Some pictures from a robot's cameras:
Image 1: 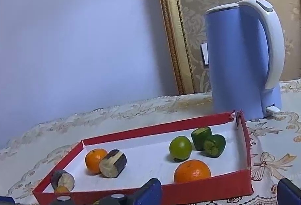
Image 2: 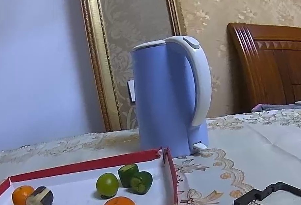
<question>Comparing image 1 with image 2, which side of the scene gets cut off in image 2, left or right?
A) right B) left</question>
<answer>B</answer>
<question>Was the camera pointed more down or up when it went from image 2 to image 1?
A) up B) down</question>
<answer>B</answer>
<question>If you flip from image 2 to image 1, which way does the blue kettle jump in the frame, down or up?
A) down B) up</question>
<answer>B</answer>
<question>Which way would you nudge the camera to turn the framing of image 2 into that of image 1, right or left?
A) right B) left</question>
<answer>B</answer>
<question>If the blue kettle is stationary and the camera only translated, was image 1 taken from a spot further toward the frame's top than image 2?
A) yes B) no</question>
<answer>B</answer>
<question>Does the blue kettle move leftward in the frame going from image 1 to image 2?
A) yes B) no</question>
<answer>A</answer>
